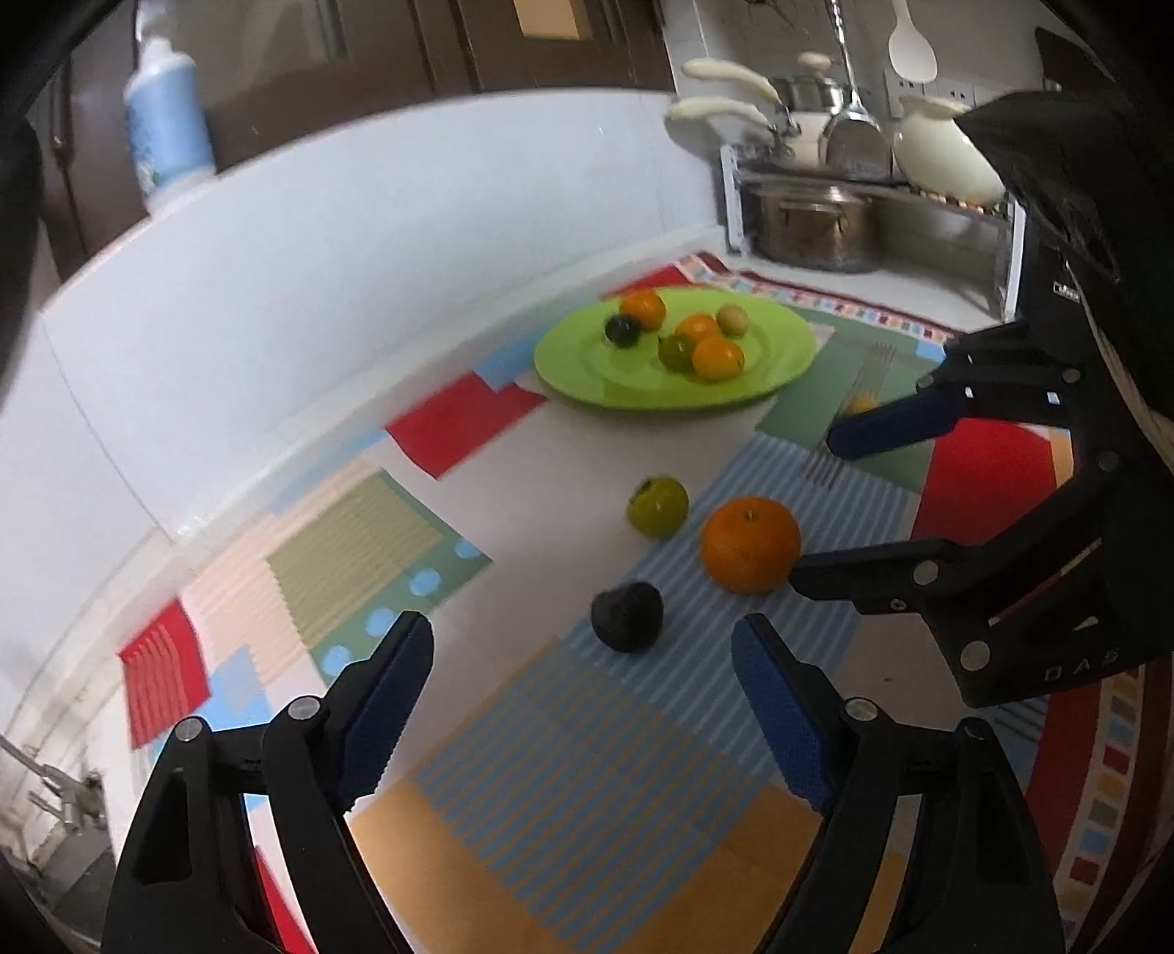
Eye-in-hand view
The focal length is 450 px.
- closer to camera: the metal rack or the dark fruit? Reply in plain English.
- Comparing how far the metal rack and the dark fruit are from the camera, the nearer is the dark fruit.
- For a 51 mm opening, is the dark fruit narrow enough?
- Yes.
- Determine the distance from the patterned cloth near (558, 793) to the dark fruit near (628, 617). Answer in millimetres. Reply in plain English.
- distance from the patterned cloth to the dark fruit is roughly 70 mm
